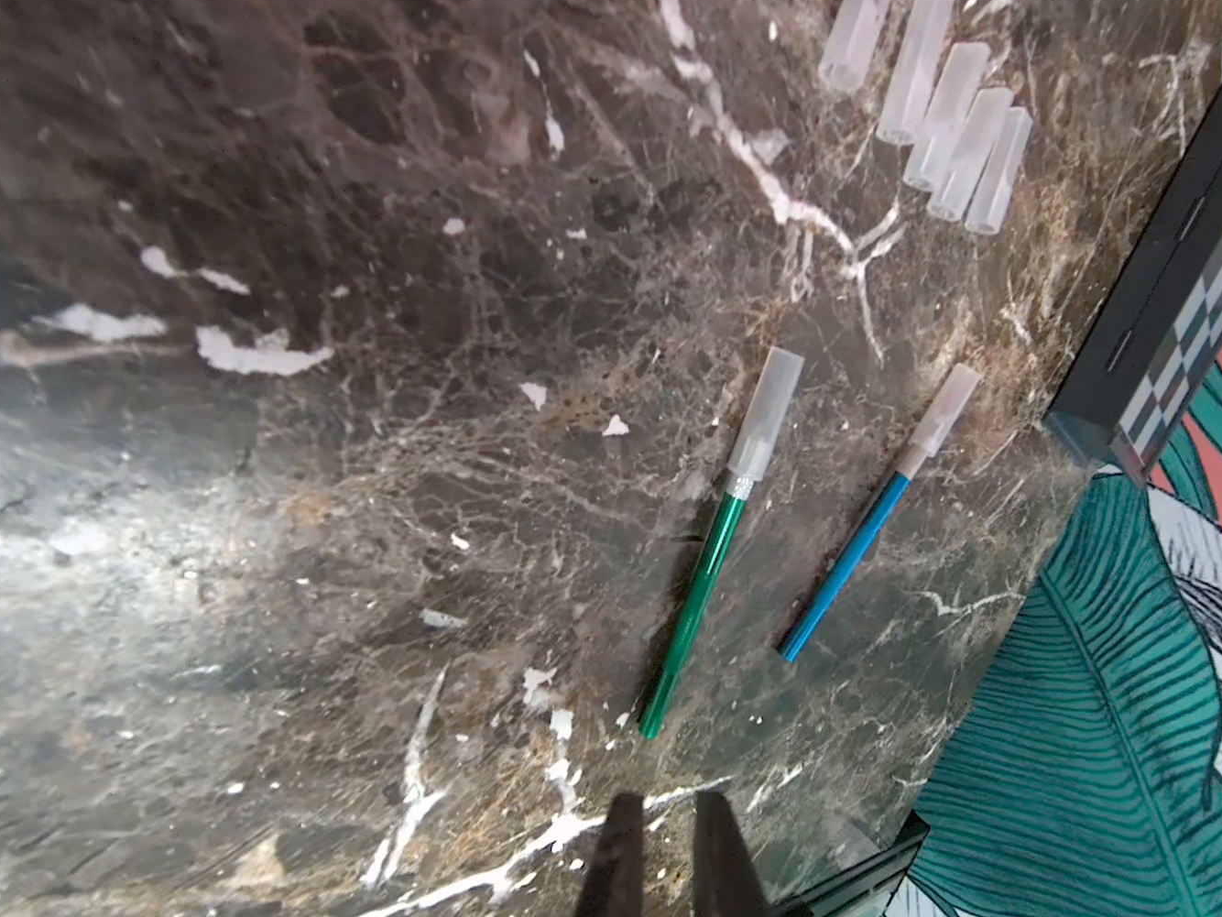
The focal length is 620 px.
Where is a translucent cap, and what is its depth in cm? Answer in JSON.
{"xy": [777, 383], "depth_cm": 19.7}
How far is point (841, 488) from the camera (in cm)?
26.4
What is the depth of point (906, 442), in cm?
28.3
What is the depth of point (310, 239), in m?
0.114
